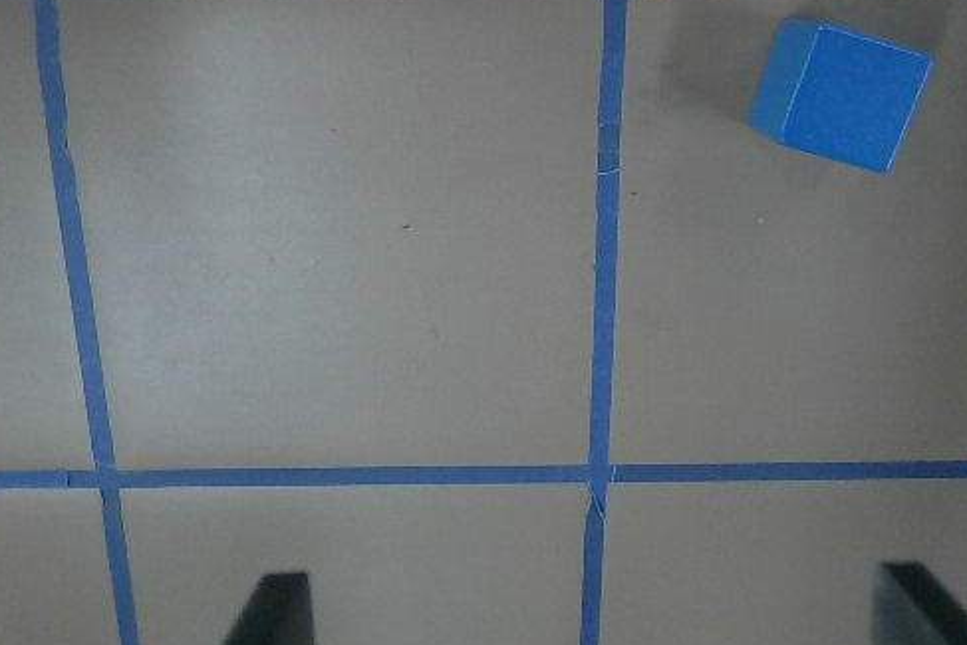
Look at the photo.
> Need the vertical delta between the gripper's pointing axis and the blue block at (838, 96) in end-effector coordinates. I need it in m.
up by 0.097 m
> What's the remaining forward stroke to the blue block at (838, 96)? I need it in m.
0.215 m
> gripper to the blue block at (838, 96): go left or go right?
right
